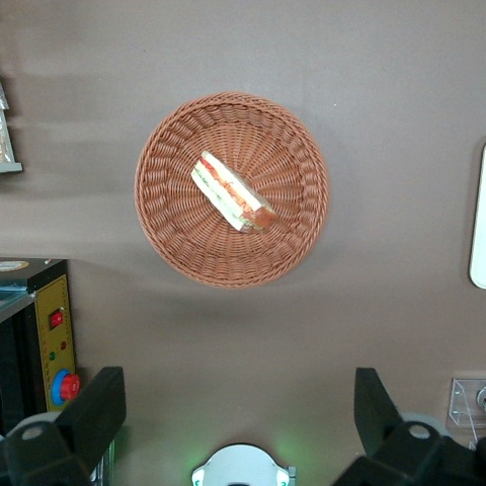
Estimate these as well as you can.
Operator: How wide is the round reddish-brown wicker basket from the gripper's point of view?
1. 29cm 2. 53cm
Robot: 1.
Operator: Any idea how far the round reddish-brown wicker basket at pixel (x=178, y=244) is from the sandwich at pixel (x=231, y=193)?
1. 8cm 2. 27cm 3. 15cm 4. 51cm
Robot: 3.
